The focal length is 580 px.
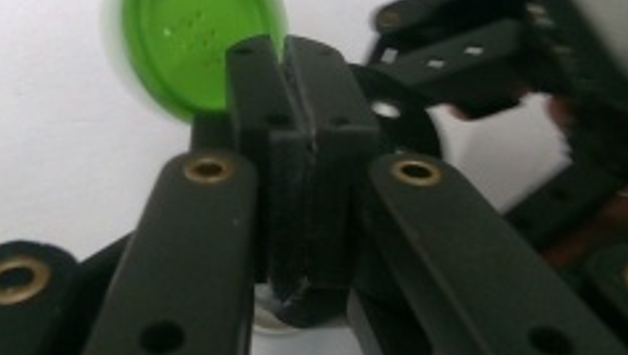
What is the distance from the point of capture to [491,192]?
0.815 feet

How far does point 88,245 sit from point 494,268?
0.558 feet

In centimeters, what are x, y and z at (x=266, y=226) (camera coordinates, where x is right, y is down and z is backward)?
(-0.7, 0.7, -8.7)

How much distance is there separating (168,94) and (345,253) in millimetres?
60

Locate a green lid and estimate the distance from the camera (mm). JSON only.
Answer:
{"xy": [194, 25], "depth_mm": 133}

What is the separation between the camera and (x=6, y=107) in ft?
0.712

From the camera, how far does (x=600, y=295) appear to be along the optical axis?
66 mm

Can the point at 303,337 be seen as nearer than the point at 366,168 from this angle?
No

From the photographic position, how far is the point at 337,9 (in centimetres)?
27.7

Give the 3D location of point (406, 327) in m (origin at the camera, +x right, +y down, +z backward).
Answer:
(0.012, 0.021, -0.083)

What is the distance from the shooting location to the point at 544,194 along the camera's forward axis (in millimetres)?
134

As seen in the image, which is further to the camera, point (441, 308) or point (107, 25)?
point (107, 25)

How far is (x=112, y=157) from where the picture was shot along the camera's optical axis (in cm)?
21.8

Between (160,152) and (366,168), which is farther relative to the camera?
(160,152)

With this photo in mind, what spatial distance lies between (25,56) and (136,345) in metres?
0.217

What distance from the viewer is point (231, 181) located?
7.6 centimetres

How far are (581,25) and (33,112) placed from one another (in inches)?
7.76

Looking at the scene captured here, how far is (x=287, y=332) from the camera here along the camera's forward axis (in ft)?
0.668
